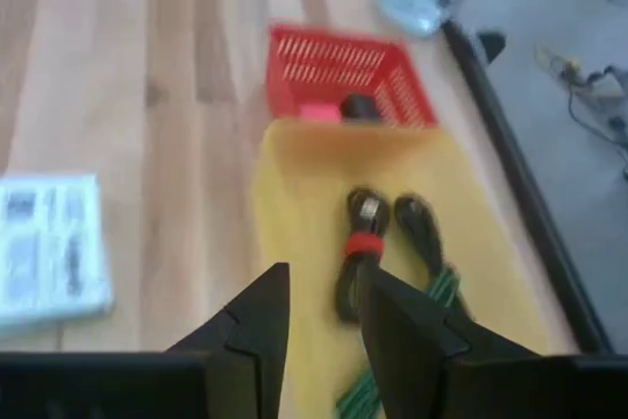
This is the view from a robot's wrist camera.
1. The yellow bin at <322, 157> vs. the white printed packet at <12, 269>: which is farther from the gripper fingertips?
the yellow bin
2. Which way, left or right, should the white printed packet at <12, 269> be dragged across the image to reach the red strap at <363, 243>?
right
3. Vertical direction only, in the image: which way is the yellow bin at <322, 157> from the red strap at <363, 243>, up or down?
up
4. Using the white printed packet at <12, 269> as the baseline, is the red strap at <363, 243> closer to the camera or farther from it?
farther
